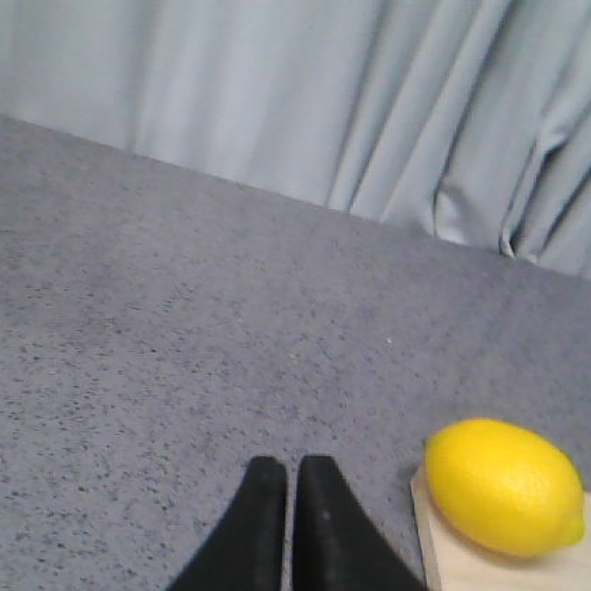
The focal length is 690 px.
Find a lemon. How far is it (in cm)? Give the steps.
Location: (504, 485)
Edge pixels: (430, 487), (581, 487)
Apparent span = 581 − 430 = 151 px
True span ≈ 7.7 cm
Depth = focal length × true span / apparent span = 690 × 7.7 / 151 = 35.2 cm
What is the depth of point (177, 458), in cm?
39.9
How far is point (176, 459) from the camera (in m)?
0.398
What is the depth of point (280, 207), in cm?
67.4
